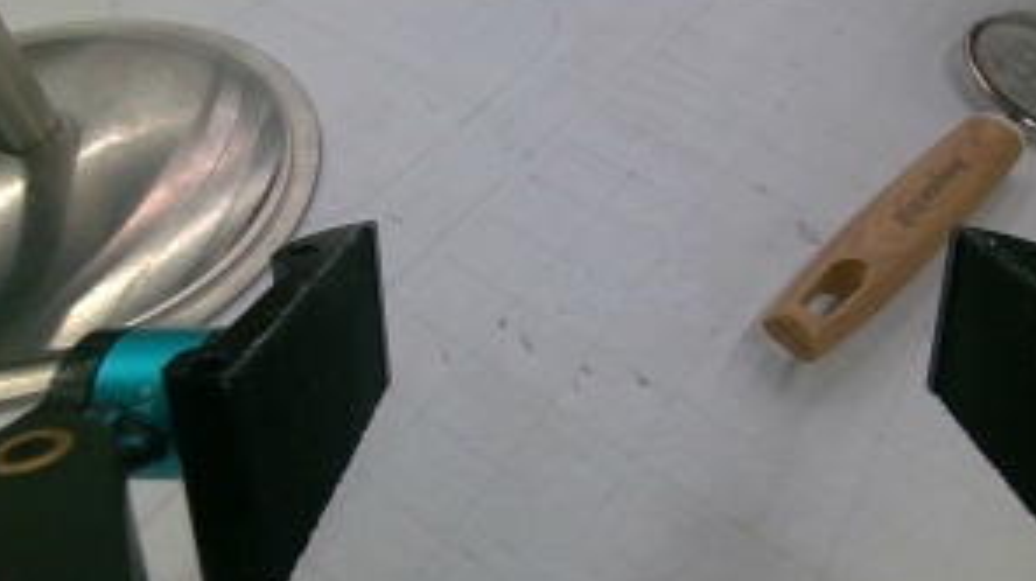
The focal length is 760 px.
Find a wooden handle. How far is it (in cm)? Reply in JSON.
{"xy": [887, 243], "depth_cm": 20.3}
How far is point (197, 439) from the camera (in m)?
0.067
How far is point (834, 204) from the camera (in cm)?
23.8
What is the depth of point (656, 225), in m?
0.227
